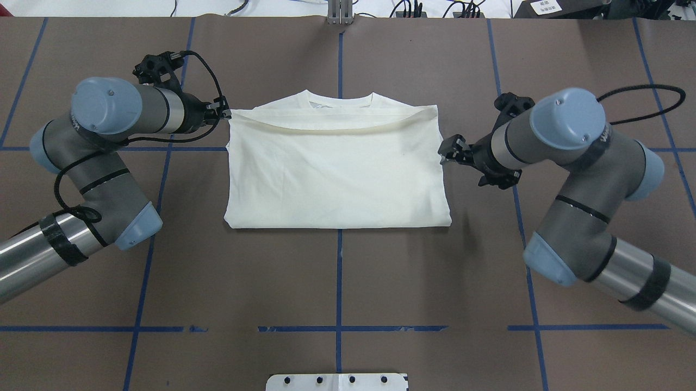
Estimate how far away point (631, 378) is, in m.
0.735
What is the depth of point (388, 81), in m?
0.973
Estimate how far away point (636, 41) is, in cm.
102.6
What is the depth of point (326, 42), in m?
1.015
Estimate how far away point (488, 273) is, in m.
0.798
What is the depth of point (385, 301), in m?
0.778
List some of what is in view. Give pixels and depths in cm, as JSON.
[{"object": "aluminium frame post", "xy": [340, 12], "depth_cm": 99.1}]
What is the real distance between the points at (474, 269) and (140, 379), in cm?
69.2
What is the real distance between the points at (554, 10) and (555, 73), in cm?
26.3
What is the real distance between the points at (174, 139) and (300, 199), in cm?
34.0
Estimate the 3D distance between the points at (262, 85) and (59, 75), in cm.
51.7
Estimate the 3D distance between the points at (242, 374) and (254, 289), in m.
0.160
